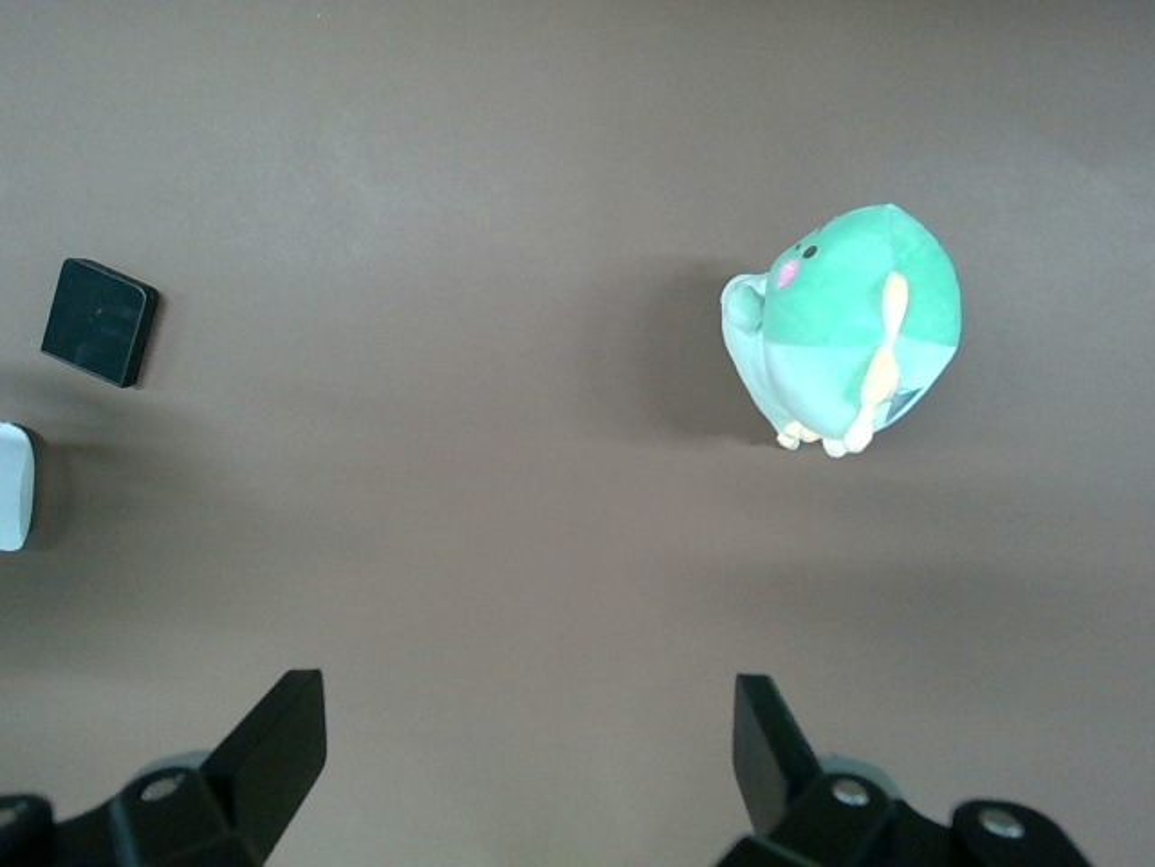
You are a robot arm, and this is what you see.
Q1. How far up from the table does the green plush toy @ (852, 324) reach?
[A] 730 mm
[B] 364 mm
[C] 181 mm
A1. [C]

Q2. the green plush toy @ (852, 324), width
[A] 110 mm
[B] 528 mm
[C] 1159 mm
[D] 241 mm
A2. [A]

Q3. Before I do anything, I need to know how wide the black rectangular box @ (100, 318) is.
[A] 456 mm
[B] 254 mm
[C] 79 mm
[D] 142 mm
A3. [C]

